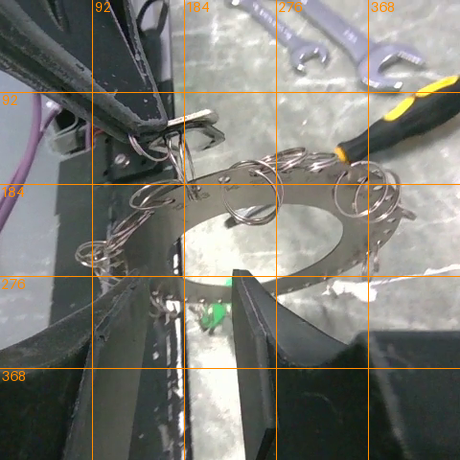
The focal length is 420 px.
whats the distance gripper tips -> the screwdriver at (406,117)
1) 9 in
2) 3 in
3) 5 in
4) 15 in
1)
